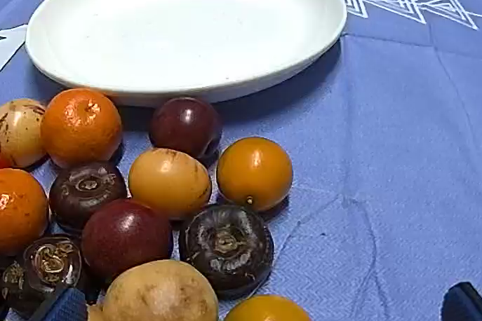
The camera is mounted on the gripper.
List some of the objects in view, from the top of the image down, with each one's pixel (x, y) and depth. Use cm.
yellow orange fruit: [81, 125], 21.7 cm
dark brown water chestnut: [191, 126], 22.2 cm
yellow orange fruit: [255, 173], 20.3 cm
yellow orange fruit: [173, 183], 19.7 cm
dark brown water chestnut: [77, 192], 20.2 cm
dark brown water chestnut: [123, 235], 17.0 cm
dark brown water chestnut: [230, 244], 18.7 cm
dark brown water chestnut: [51, 262], 17.3 cm

